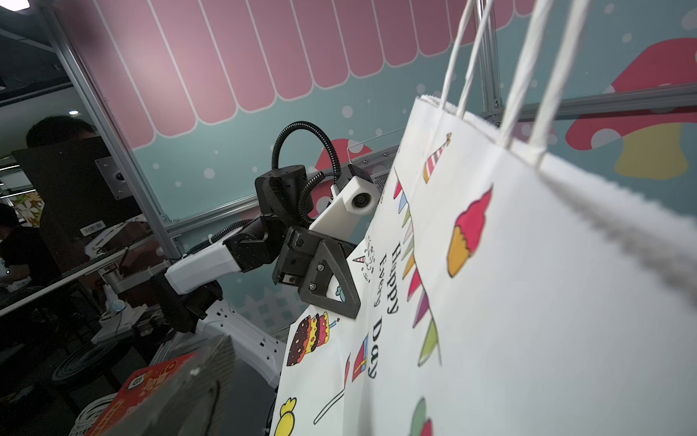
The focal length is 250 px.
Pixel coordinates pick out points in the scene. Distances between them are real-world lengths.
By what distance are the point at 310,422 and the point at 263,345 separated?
0.345m

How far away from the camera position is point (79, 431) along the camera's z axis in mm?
678

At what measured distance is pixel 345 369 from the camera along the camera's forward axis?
20.4 centimetres

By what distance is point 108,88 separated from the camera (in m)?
0.571

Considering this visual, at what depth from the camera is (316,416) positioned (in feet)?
0.654

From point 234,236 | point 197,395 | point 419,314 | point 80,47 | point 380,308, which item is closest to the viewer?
point 197,395

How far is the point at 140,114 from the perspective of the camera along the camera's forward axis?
0.600 m

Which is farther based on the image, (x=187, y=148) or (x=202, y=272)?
(x=187, y=148)

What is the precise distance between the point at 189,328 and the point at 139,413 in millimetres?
505

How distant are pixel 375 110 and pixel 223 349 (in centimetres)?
73.5

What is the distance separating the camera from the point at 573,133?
0.626 metres

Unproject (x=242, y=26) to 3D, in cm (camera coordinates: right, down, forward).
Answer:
(-26.2, -43.8, 60.3)

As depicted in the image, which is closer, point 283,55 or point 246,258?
point 246,258

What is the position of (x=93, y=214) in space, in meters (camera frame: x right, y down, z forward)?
(-0.695, -0.009, 0.670)

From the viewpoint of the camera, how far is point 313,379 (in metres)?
0.226

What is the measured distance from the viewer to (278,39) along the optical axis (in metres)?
0.629

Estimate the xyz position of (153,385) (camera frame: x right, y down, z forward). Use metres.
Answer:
(-0.562, 0.449, 0.725)

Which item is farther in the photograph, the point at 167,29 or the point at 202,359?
the point at 167,29

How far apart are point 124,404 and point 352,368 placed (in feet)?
2.923

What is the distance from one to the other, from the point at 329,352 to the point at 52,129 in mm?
1338

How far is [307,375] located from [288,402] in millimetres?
27

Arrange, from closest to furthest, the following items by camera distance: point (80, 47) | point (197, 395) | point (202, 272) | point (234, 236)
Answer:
1. point (197, 395)
2. point (234, 236)
3. point (202, 272)
4. point (80, 47)

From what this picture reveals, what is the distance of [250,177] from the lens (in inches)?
27.47
